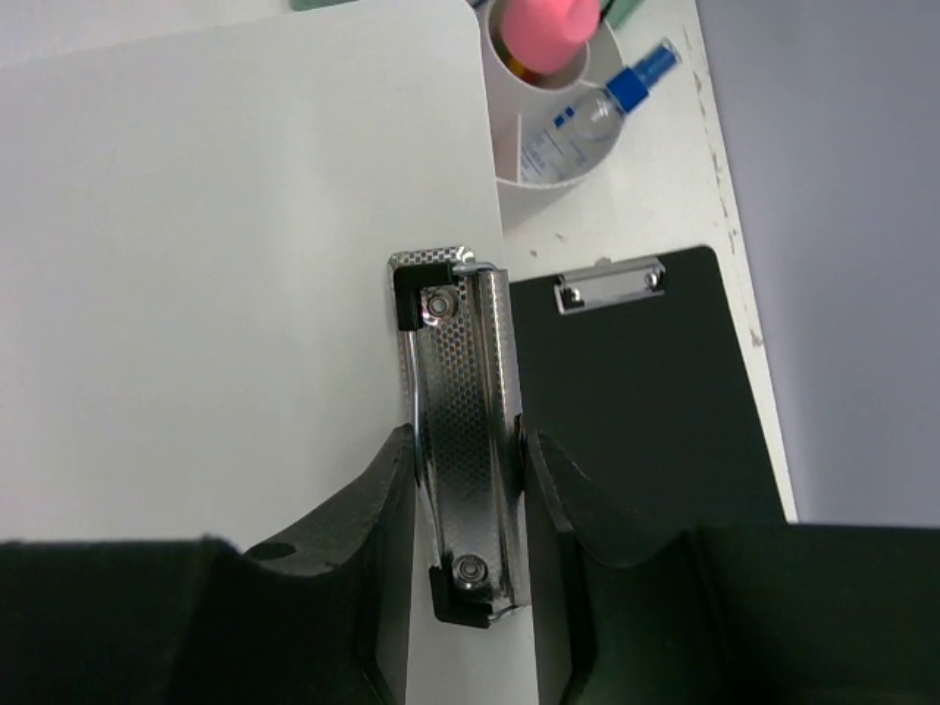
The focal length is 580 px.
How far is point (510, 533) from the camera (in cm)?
14.1
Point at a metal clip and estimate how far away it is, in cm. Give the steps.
Pixel: (451, 297)
Edge pixels: (446, 249), (491, 622)
Size in the image = √((491 − 446)² + (622 − 249)²) = 376 px
Actual size ≈ 9.3 cm
Depth = focal length × actual size / size in the image = 580 × 9.3 / 376 = 14.3 cm
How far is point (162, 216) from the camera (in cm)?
15.1
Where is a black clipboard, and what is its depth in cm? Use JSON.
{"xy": [635, 381], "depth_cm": 43.9}
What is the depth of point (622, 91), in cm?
33.1
